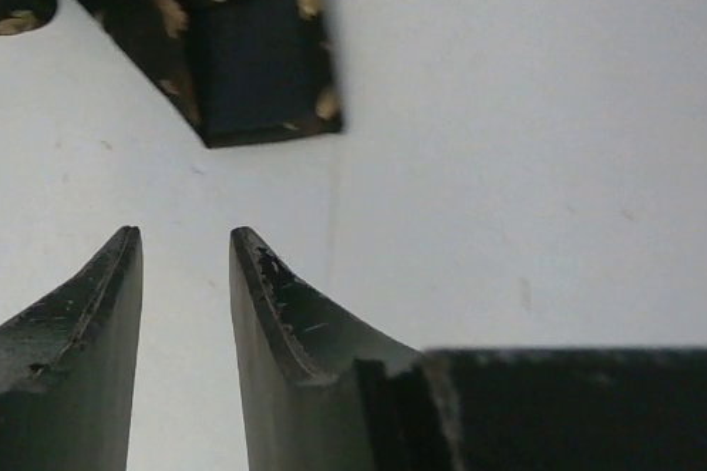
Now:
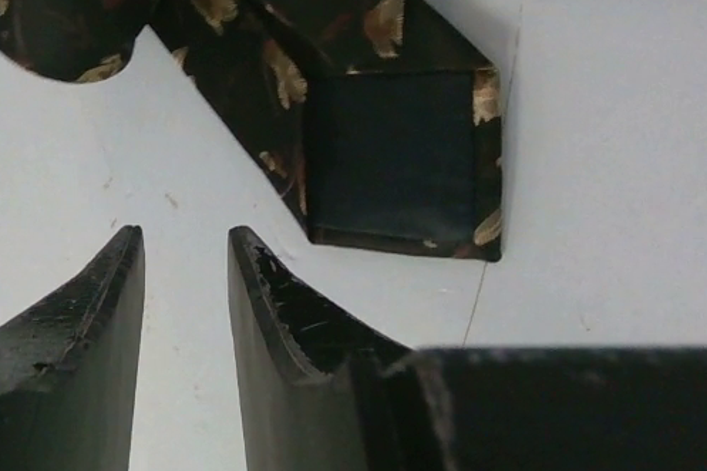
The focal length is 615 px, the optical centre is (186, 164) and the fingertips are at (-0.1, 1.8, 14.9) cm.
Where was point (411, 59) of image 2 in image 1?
out of view
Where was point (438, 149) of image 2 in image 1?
[283, 47]
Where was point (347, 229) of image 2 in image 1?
[231, 130]
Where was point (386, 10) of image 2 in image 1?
out of view
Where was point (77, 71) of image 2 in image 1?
out of view
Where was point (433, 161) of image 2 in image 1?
[280, 58]
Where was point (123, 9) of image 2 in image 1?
out of view
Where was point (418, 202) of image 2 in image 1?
[277, 94]
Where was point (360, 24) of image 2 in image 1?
out of view
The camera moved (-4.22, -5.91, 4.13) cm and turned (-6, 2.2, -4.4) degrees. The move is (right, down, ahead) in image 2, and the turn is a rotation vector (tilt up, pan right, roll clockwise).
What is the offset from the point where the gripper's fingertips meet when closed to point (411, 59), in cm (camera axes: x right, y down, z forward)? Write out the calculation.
Same point in image 1: out of view, so can't triangulate
Estimated depth: about 17.6 cm
Right of the camera = (x - centre x) * depth / focal length = (411 - 186) * 17.6 / 615 = 6.4 cm
Down from the camera = (y - centre y) * depth / focal length = (59 - 164) * 17.6 / 615 = -3.0 cm
Offset = (right, down, depth) - fingertips = (6.4, -3.0, 17.6) - (-0.1, 1.8, 14.9) = (6.5, -4.8, 2.7) cm
Between the fingers? no
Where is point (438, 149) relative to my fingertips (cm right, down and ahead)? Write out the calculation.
Same point in image 1: (283, 47)
Lens distortion: small
Corrected for the turn = (283, 47) rotated by (6, -2.2, 4.4) degrees = (272, -13)
Disparity in x = 272 - 438 = -166 px
Pixels from centre = 272 - 186 = 86 px
Depth = (focal length * move right - pixels from centre * move ahead) / disparity = (615 * (-4.22) - 86 * 4.13) / (-166) = (-2595.3 - 355.18) / (-166) = -2950.48 / (-166) = 17.8 cm
Right of the camera = (x - centre x) * depth / focal length = (438 - 186) * 17.8 / 615 = 7.3 cm
Down from the camera = (y - centre y) * depth / focal length = (149 - 164) * 17.8 / 615 = -0.4 cm
Offset = (right, down, depth) - fingertips = (7.3, -0.4, 17.8) - (-0.1, 1.8, 14.9) = (7.4, -2.2, 2.9) cm
Between the fingers? no
